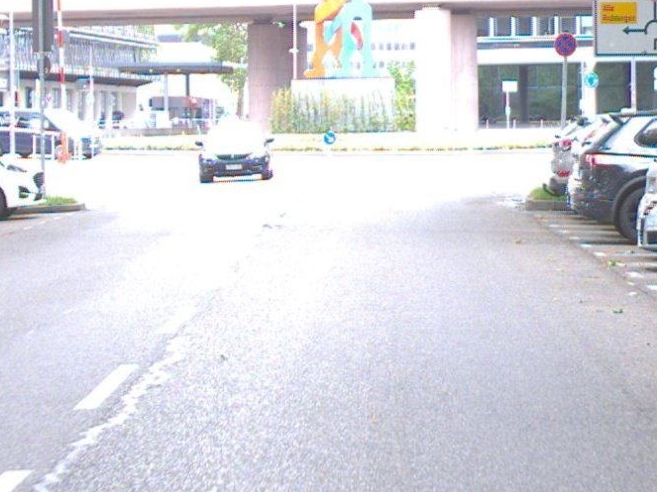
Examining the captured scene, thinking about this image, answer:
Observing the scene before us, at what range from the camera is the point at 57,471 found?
14.5 metres

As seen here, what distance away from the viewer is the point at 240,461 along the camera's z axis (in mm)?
14910

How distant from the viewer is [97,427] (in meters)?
16.8

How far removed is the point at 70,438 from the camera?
52.8 ft

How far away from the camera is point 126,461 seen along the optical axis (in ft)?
49.3

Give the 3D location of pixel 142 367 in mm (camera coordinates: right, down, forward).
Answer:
(-1113, 726, 20345)

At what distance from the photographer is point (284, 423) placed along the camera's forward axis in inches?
657

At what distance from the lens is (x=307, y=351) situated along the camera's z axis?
21.9 m

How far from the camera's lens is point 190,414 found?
17332 mm

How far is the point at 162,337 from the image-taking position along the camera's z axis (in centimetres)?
2334

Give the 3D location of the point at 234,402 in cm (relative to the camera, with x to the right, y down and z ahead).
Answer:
(-50, 82, 1802)
